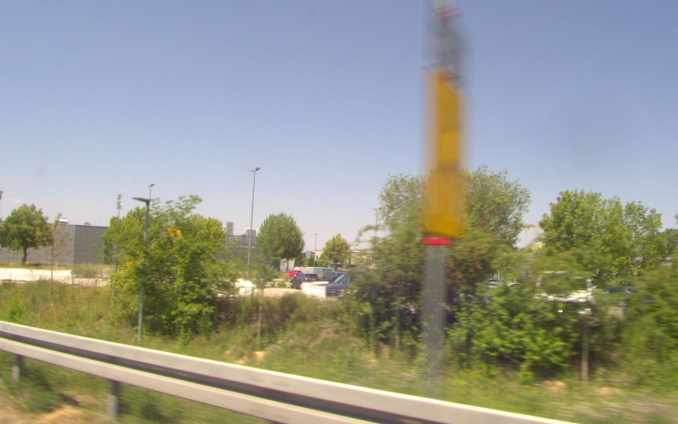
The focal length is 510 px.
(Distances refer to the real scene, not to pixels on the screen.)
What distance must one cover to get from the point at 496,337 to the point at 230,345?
28.1ft

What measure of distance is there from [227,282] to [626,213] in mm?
39582

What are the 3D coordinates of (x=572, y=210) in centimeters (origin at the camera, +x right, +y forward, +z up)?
(1987, 4306, 10)

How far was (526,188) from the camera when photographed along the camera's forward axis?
3067 cm

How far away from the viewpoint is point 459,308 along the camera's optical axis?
1576 centimetres

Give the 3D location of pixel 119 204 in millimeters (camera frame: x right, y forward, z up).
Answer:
(-9135, 21833, 266)

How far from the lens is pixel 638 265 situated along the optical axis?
44.7 m

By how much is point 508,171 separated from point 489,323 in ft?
65.6

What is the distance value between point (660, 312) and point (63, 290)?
2270 centimetres

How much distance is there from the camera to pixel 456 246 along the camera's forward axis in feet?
9.36

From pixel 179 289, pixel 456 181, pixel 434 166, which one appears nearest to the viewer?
pixel 434 166

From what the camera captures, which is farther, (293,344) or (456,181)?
(293,344)

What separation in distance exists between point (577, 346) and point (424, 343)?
406 cm

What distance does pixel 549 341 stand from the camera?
1227 cm

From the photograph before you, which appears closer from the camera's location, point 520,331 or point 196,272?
point 520,331

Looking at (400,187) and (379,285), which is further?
(400,187)

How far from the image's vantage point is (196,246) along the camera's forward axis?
17.9m

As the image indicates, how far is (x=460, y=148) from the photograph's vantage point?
2.99 m

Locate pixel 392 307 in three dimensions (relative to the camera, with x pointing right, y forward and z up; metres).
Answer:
(1.59, 15.18, -2.73)

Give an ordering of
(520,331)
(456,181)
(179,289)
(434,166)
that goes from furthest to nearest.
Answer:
1. (179,289)
2. (520,331)
3. (456,181)
4. (434,166)

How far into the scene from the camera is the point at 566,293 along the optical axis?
475 inches

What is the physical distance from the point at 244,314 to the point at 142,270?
3.75 meters

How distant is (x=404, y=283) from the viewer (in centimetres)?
1438
